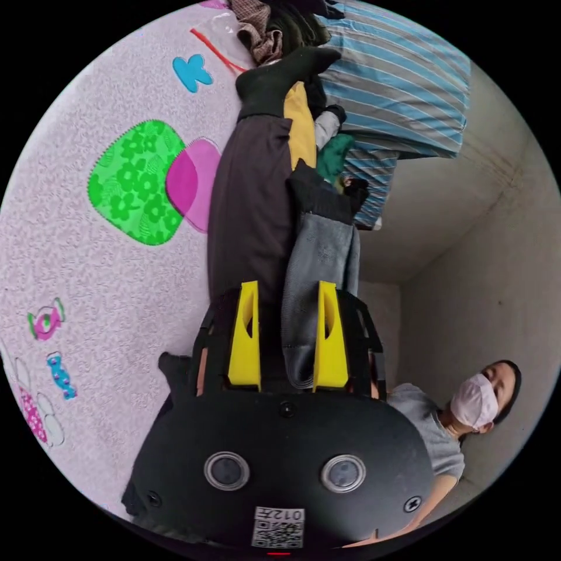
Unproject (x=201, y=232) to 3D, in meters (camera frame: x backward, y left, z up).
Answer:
(-0.217, 0.119, 0.077)

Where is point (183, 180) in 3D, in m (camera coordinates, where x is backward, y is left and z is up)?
(-0.161, 0.127, 0.133)

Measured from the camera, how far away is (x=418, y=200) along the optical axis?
1.451m

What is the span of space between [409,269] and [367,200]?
9.674ft

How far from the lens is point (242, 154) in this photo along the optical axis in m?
0.186

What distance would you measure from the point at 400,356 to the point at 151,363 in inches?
193.61

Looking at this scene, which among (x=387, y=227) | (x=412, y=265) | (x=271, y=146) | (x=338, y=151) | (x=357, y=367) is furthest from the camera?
(x=412, y=265)

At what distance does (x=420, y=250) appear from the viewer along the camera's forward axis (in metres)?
2.375

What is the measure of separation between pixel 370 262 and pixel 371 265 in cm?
15.2

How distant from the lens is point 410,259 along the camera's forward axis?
273.2cm

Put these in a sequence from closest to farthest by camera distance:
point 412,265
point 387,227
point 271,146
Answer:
point 271,146, point 387,227, point 412,265

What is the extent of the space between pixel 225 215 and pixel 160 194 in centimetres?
8.9

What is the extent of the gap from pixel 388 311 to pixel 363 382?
15.632 ft

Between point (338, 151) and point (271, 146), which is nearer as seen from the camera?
point (271, 146)

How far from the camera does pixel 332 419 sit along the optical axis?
4.3 centimetres

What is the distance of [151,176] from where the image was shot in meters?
0.119

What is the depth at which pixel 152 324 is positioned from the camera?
15.3cm

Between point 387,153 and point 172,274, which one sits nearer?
point 172,274

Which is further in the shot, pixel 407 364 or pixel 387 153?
pixel 407 364

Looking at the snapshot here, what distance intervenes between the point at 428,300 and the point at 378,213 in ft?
9.342

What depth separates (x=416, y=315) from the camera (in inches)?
121.84

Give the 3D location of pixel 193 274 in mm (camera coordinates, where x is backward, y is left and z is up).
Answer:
(-214, 128, 15)

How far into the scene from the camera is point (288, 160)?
0.237 meters
